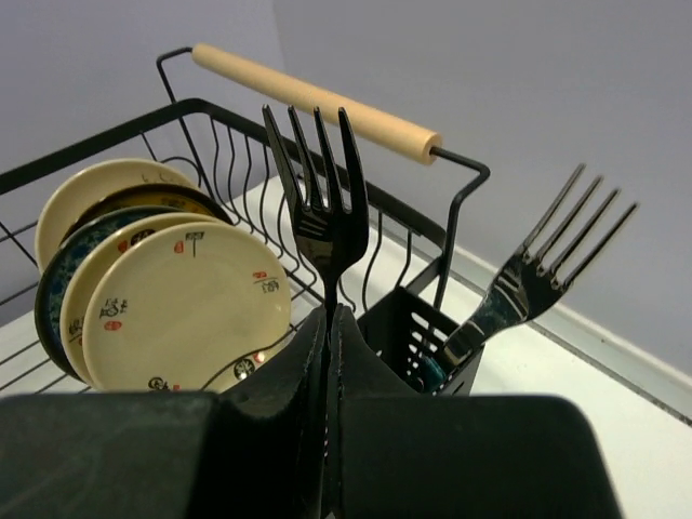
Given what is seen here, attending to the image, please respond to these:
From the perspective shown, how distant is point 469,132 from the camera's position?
1.203 feet

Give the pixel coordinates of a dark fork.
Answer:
(320, 205)

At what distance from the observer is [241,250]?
0.324 m

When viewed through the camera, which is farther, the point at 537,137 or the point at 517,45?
the point at 537,137

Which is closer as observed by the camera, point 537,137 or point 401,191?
point 537,137

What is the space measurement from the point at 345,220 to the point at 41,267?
0.316 meters

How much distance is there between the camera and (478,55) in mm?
321

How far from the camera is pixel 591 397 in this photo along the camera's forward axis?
31.6 cm

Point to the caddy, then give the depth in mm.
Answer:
(416, 324), 200 mm

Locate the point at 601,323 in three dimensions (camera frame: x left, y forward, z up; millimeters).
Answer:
(-218, 365, -53)

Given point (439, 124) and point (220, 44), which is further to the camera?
point (220, 44)

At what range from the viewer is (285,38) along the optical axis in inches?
19.43

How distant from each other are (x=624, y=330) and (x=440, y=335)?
242 mm

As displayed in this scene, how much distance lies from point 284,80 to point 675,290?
31.1 cm

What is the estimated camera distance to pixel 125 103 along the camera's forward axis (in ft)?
1.406

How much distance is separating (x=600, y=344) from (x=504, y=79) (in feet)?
0.757

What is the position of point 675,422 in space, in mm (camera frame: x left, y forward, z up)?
(-231, 298, -113)

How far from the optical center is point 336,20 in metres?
0.416

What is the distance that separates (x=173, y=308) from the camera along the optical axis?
30.7 centimetres
